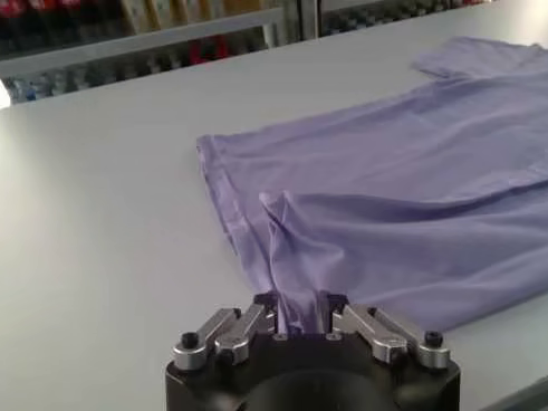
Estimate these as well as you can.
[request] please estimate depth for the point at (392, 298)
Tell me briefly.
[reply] It's roughly 10.2 inches from the lens.
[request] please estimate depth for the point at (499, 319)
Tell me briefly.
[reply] It's roughly 9.3 inches from the lens.
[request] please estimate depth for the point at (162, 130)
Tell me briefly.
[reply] It's roughly 18.2 inches from the lens.
